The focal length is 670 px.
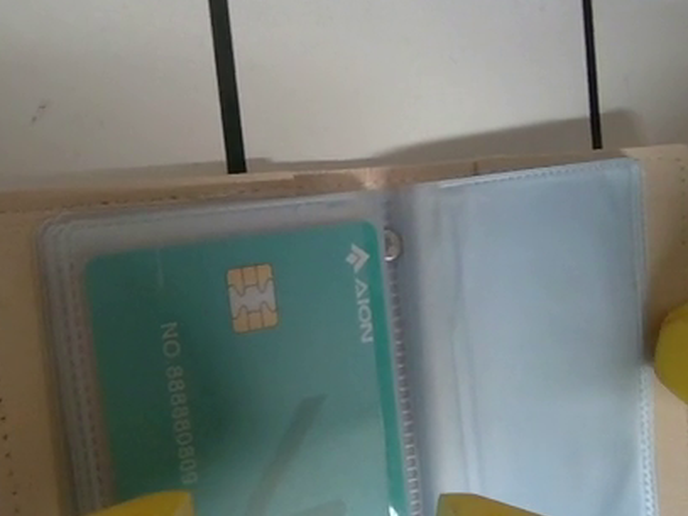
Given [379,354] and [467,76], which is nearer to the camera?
[379,354]

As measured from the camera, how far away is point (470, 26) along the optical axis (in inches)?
6.03

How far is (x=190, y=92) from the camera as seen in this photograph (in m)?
0.12

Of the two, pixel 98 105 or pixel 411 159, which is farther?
pixel 411 159

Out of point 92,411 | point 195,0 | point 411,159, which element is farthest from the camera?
point 411,159

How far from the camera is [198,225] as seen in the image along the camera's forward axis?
0.349 feet

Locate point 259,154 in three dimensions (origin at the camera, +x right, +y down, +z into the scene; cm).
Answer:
(-1.6, -1.9, 12.7)

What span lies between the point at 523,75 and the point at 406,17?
3.5 cm

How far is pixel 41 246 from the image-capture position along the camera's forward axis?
0.10 metres

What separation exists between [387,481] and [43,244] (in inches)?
2.91

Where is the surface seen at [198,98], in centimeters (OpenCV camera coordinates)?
(-2.6, -2.9, 12.0)

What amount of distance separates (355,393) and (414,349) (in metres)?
0.02

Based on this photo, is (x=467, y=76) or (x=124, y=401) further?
(x=467, y=76)

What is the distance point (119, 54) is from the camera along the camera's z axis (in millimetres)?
113

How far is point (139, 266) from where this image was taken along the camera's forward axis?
0.335 feet

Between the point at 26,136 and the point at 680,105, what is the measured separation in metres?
0.17

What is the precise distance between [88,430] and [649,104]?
0.537 ft

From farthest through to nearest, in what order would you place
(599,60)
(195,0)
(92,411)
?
(599,60)
(195,0)
(92,411)

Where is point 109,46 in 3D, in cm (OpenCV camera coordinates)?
(-4.0, -3.6, 11.2)

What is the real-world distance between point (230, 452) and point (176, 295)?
0.03m

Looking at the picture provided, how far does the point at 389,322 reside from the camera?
0.13 metres

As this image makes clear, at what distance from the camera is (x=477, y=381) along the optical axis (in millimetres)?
138

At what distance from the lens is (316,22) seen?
0.436 feet
